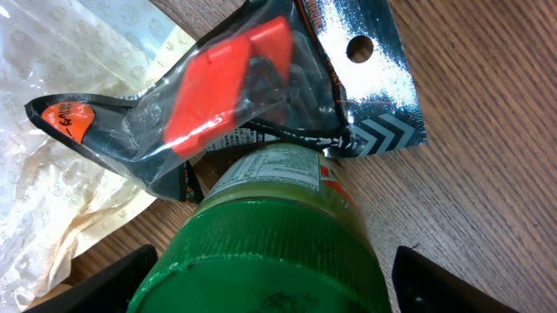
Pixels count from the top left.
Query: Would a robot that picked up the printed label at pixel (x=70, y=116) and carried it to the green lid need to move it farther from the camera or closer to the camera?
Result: closer
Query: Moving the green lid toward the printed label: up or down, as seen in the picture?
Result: up
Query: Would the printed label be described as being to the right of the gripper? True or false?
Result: false
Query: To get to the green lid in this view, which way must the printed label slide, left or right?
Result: right
